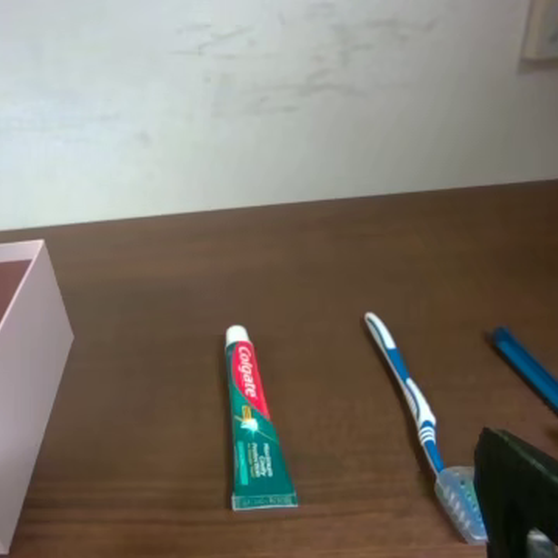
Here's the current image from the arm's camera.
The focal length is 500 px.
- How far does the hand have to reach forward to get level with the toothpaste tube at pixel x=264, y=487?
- about 12.8 centimeters
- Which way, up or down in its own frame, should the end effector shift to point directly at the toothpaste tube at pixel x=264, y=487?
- down
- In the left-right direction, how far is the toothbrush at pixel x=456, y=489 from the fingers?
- right by 4.5 centimeters
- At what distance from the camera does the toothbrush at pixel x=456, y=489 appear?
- about 9.0 centimeters
